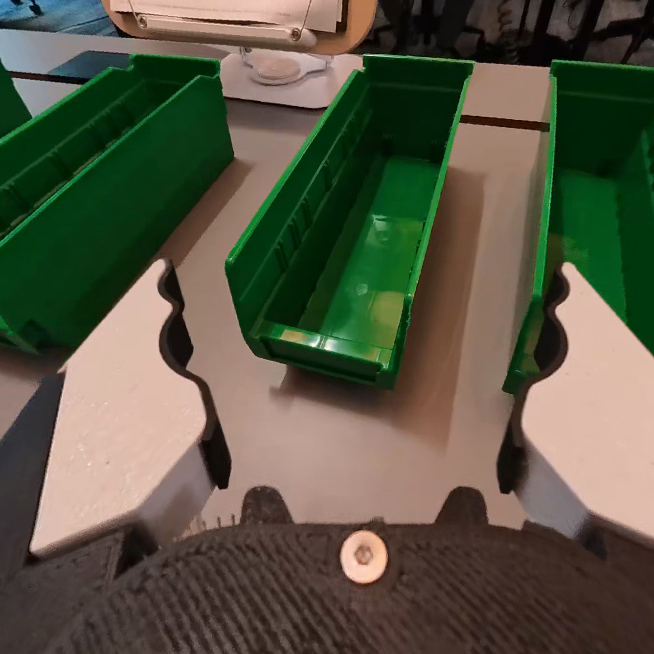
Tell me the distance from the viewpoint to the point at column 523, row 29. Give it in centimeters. 195 cm
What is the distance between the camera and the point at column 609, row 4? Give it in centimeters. 224 cm
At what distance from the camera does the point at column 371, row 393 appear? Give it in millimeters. 276 mm
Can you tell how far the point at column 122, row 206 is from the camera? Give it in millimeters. 319 mm
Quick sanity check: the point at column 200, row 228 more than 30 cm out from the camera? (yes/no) yes
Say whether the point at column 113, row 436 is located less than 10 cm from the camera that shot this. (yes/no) yes
